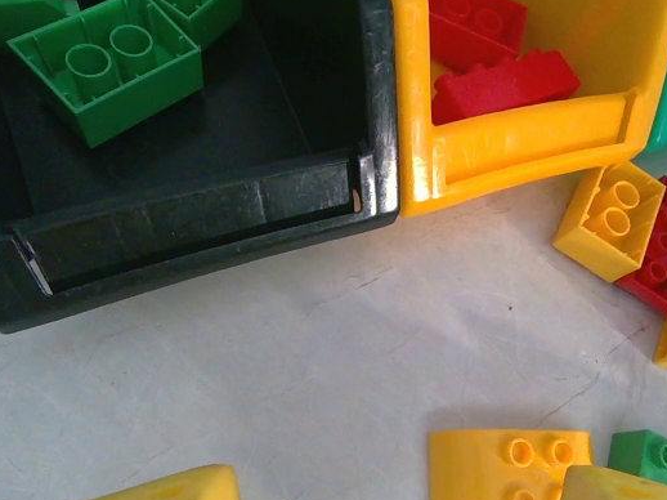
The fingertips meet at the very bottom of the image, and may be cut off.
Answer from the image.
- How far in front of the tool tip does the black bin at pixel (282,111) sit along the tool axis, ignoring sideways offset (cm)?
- The black bin at pixel (282,111) is 14.9 centimeters ahead.
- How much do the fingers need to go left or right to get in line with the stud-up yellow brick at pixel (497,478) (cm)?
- 3.2 centimeters right to line up with the stud-up yellow brick at pixel (497,478).
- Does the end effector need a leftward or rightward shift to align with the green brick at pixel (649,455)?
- My answer: right.
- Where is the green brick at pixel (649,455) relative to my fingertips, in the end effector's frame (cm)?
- Measured from the fingertips in the tool frame, the green brick at pixel (649,455) lies 9.2 centimeters right, 5.9 centimeters down and 7.3 centimeters forward.
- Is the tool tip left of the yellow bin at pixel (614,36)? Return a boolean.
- True
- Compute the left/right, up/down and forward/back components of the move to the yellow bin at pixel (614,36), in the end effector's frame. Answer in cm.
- The fingertips will meet the yellow bin at pixel (614,36) after a gripper-frame move of 8.8 centimeters right, 8.0 centimeters up and 16.1 centimeters forward.
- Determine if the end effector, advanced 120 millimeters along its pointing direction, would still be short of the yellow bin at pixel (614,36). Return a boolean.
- True
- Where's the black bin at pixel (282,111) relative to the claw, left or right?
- left
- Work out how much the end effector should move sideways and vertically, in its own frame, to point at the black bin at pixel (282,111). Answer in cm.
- To center the black bin at pixel (282,111) on the tool axis, the gripper moves 4.7 centimeters left and 5.3 centimeters up.
